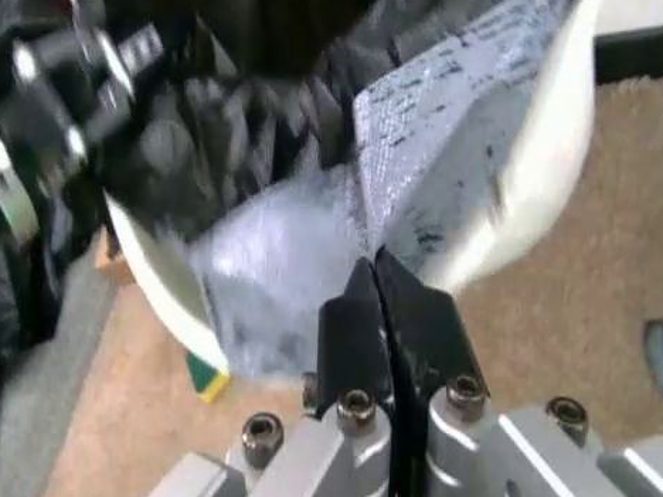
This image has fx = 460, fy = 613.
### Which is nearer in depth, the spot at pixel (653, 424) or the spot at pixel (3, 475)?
The spot at pixel (653, 424).

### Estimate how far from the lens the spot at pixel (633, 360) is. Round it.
45 cm.

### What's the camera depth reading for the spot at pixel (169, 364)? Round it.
74 cm.

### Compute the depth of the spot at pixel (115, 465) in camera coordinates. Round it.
70 cm.

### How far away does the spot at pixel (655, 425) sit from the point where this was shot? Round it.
42 cm.

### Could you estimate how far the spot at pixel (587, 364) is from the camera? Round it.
46 cm.

